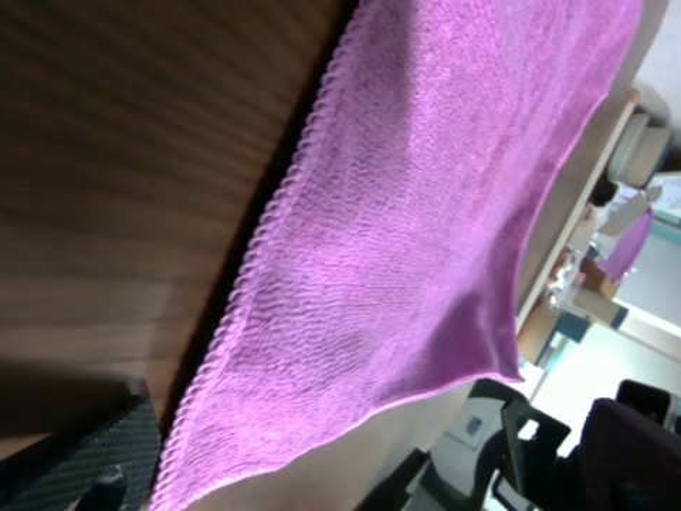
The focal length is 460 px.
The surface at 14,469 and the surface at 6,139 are 4.5 centimetres apart.
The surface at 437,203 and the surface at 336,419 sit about 10.0 centimetres from each other.
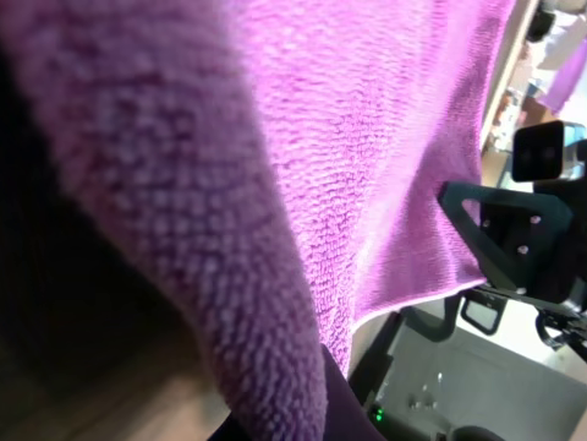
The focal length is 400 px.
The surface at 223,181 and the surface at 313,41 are 5.8 centimetres apart.
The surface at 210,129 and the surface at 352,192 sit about 8.8 centimetres from each other.
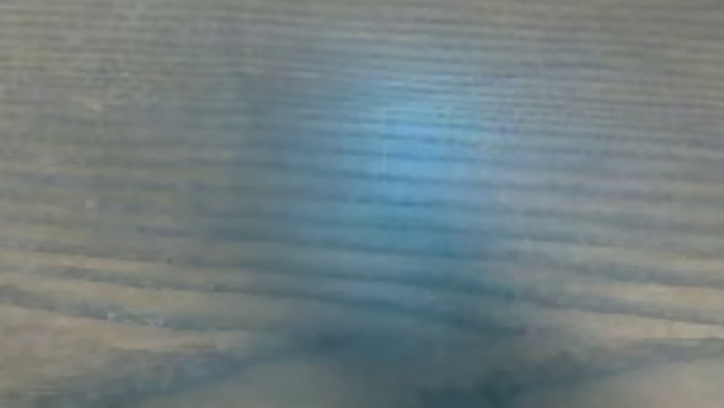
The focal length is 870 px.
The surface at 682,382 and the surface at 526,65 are 9.8 centimetres apart.
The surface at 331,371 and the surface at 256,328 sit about 2.1 centimetres from each other.
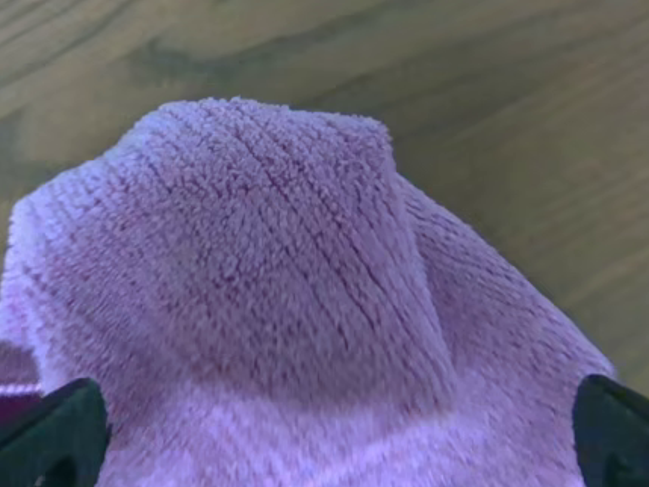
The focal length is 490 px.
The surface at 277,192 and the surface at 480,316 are 7.2 centimetres apart.
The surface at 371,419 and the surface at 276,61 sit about 13.5 centimetres from each other.
